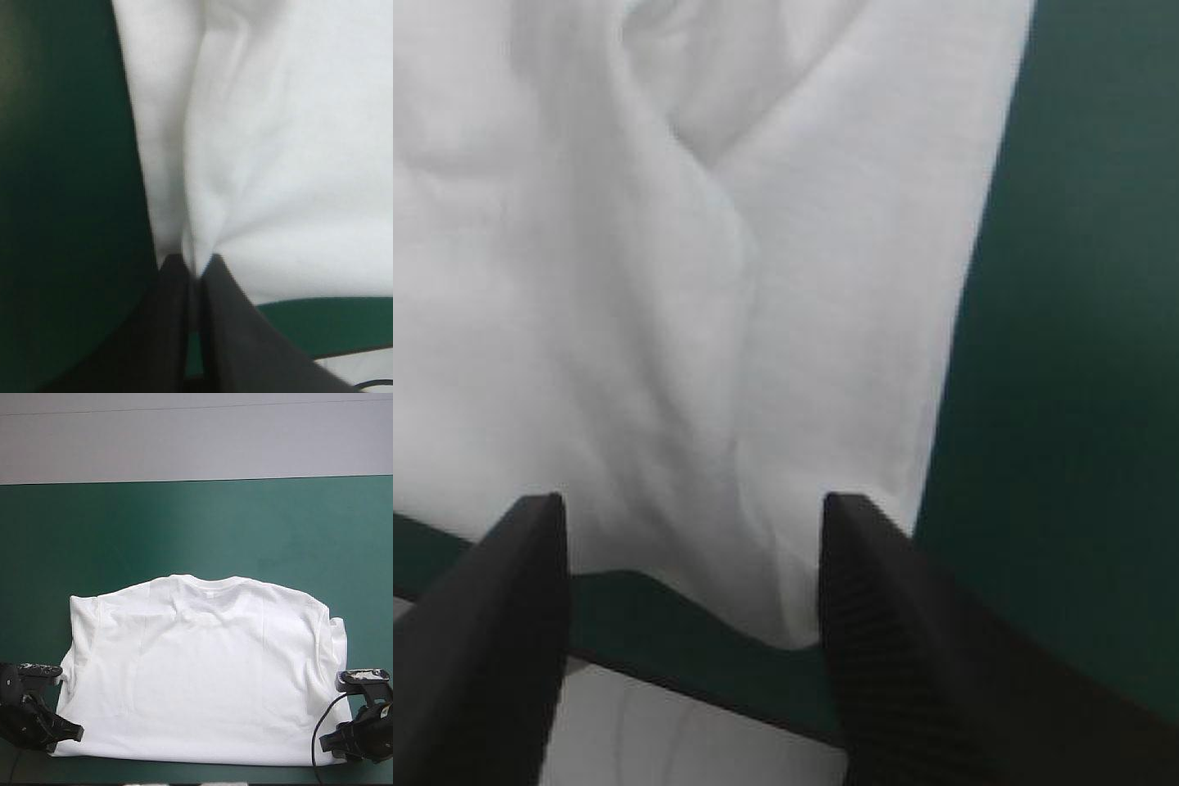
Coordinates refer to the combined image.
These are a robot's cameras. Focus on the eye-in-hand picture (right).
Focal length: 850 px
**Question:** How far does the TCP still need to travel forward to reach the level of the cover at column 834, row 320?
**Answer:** 1.0 inches

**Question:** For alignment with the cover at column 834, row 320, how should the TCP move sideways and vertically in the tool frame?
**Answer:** Right: 0.9 inches and up: 1.1 inches

